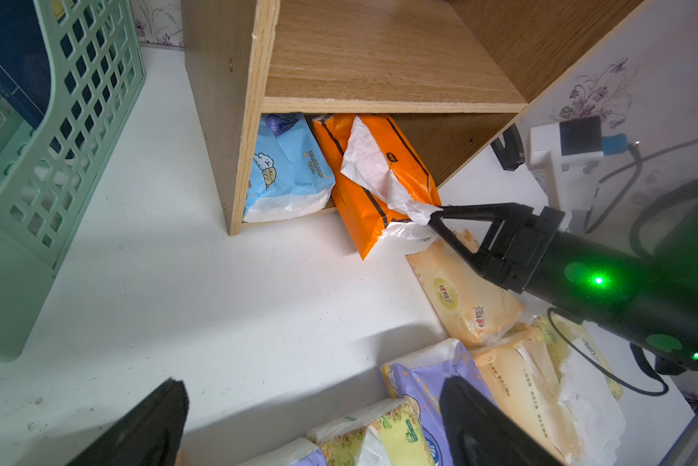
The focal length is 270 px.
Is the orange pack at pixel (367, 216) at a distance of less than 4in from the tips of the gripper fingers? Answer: Nope
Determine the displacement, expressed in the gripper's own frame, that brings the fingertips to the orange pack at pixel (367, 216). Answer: Right by 2.1in, down by 0.8in and forward by 7.8in
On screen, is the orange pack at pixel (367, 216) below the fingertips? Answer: Nope
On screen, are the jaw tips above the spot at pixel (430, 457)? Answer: Yep
